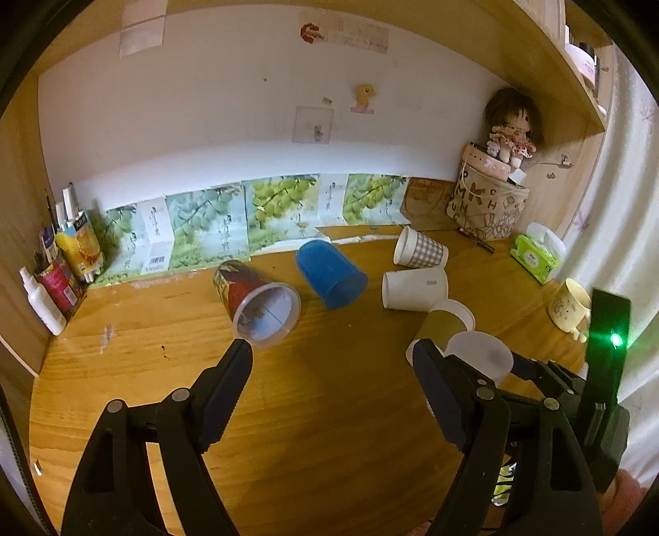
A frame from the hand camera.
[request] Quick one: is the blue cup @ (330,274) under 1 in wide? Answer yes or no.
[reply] no
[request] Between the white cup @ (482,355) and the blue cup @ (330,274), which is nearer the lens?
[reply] the white cup
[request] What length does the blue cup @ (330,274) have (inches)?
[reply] about 4.5 in
